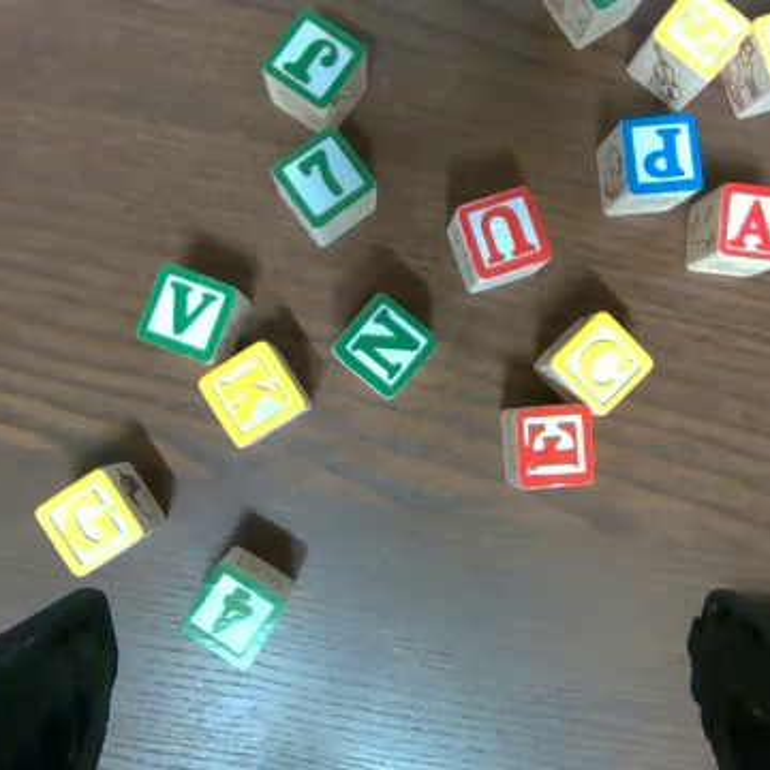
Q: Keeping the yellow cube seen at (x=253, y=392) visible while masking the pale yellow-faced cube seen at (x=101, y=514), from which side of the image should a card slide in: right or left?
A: Left
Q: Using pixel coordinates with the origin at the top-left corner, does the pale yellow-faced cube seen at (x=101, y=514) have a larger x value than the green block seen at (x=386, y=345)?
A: No
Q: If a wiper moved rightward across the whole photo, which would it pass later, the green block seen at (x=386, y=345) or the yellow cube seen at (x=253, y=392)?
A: The green block
